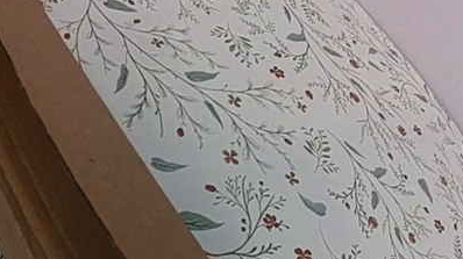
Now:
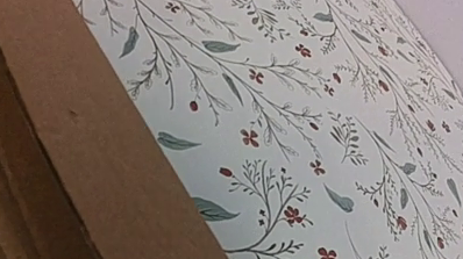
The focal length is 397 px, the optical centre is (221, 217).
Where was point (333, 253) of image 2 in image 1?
[308, 252]
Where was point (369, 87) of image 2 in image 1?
[340, 100]
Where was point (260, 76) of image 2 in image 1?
[237, 100]
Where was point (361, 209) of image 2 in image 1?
[333, 212]
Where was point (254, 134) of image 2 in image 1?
[234, 153]
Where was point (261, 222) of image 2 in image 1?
[243, 229]
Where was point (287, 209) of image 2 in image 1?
[266, 217]
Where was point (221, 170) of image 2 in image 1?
[206, 186]
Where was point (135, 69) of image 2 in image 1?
[128, 103]
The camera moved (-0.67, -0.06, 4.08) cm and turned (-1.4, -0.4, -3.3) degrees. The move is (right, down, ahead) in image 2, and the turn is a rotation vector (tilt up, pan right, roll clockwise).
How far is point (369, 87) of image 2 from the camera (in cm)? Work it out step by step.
In image 1: (340, 100)
Lens distortion: too large to triangulate
Depth ~ 35.9 cm
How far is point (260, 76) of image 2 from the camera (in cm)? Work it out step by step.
In image 1: (237, 100)
Lens distortion: too large to triangulate
Depth ~ 28.8 cm
